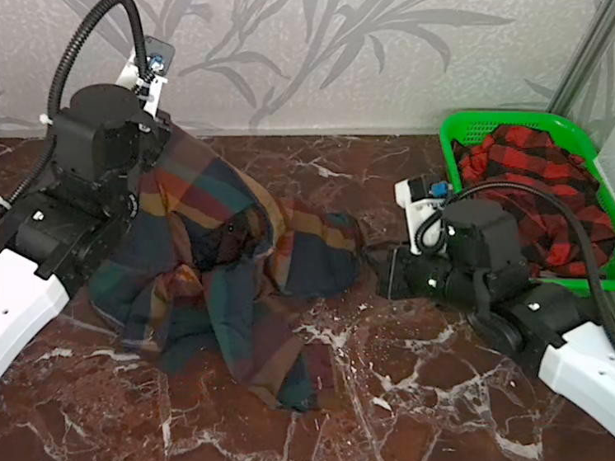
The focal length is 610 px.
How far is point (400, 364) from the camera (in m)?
0.942
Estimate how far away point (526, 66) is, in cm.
118.0
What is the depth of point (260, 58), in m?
1.155
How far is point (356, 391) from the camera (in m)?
0.910
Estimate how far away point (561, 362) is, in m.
0.531
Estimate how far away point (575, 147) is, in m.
1.125
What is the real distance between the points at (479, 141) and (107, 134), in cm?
90.3
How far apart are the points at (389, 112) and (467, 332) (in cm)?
48.6
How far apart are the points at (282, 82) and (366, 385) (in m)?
0.594
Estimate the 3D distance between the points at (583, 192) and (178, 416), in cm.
77.3
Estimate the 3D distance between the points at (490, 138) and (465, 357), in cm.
44.0
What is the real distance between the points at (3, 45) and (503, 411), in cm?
103.5
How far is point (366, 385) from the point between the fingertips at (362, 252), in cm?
23.7
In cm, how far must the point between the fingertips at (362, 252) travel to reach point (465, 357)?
29.2
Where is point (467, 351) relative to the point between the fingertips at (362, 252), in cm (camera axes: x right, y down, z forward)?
19.5, 17.0, 14.3
